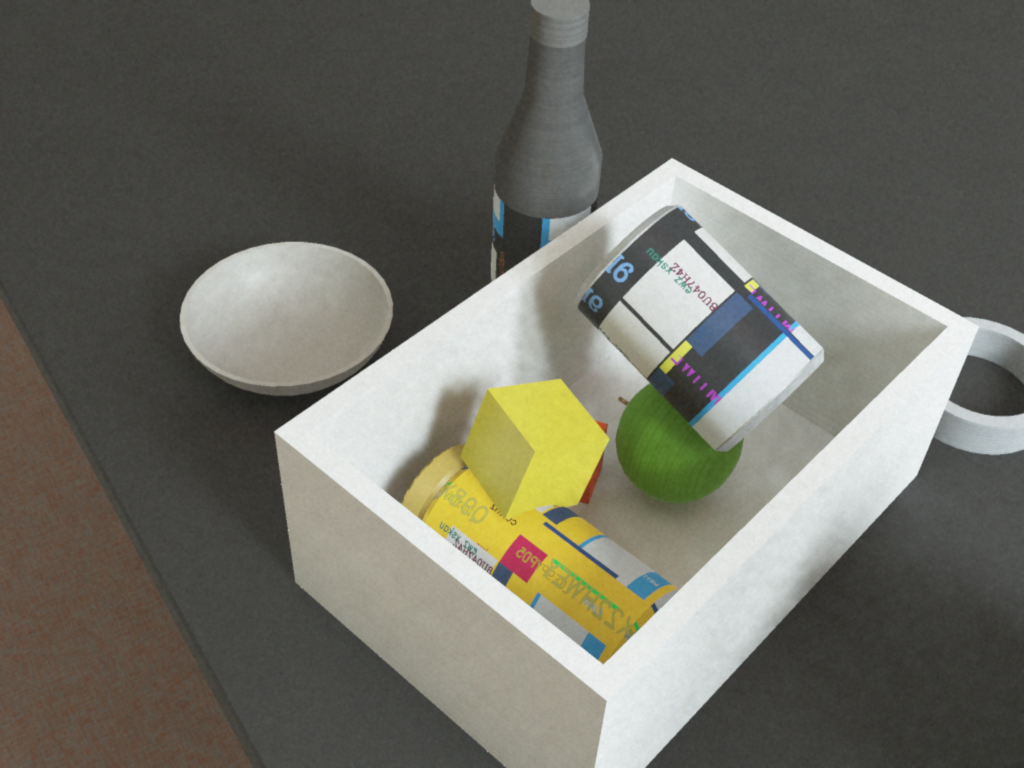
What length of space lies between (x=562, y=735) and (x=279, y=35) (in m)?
0.693

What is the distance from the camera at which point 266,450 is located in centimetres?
74.3

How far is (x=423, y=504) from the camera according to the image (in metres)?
0.647

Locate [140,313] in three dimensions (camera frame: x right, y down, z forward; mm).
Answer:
(-236, -45, 817)

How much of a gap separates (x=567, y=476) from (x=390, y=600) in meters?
0.104

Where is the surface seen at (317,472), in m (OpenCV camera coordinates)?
(-0.088, 0.040, 0.584)

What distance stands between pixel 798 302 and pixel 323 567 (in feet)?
0.993

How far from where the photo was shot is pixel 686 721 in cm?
63.2

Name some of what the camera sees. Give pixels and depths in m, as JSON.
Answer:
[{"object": "cube", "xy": [533, 446], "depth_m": 0.602}, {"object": "bowl", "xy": [286, 317], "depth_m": 0.814}]

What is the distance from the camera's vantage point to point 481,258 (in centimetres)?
86.7

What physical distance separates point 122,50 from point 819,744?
749 millimetres

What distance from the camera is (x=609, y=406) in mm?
774

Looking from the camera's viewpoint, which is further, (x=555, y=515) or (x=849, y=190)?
(x=849, y=190)

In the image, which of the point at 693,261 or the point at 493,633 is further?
the point at 693,261

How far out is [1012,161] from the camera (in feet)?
3.177

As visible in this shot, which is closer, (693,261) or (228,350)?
(693,261)

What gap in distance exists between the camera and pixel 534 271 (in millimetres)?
679

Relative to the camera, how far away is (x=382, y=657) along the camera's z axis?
650 mm
